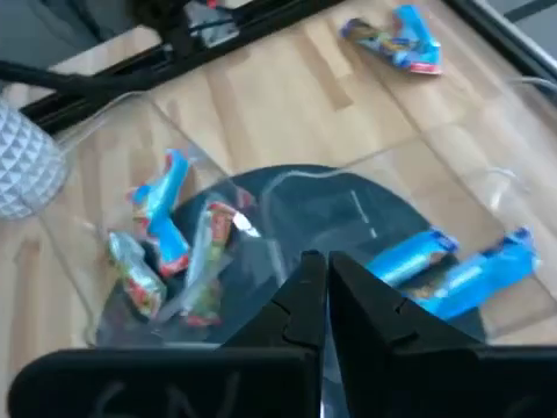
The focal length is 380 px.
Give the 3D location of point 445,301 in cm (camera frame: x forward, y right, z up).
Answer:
(30.3, 13.6, -7.5)

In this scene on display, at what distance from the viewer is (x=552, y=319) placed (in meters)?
0.298

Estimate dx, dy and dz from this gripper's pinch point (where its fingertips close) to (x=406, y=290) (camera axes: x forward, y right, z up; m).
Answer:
(0.209, 0.094, -0.052)

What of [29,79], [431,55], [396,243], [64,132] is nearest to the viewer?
[396,243]

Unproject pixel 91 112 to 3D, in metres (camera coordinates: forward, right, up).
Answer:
(0.596, -0.289, 0.150)

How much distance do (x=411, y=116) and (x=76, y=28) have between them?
1526mm

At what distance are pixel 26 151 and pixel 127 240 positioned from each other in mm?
191

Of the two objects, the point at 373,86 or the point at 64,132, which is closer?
the point at 373,86

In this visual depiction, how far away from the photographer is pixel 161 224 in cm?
41.9

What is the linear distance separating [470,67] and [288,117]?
0.231 meters

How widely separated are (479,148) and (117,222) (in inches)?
16.93

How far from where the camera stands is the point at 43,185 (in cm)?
51.6

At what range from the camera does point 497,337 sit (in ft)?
0.995

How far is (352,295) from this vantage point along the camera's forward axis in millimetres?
78

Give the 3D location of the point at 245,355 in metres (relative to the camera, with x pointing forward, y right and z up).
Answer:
(0.034, -0.003, -0.013)

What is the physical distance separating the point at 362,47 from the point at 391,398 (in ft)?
1.734

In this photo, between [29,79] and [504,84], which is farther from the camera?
[29,79]

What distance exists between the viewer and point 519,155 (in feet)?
1.227

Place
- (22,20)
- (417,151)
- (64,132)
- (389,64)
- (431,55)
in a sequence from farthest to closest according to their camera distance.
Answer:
(22,20) → (64,132) → (389,64) → (431,55) → (417,151)

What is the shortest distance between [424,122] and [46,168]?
48.5 centimetres

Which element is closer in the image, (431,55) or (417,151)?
(417,151)

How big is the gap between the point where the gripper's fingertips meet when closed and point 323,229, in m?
0.287

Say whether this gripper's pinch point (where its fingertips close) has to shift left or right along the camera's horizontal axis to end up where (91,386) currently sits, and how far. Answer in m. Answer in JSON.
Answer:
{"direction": "left", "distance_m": 0.033}

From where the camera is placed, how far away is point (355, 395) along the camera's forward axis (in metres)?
0.078

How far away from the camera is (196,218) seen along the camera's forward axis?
0.442 meters

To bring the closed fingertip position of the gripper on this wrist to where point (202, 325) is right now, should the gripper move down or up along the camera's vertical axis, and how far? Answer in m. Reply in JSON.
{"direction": "down", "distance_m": 0.094}

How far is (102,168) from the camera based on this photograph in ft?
1.758
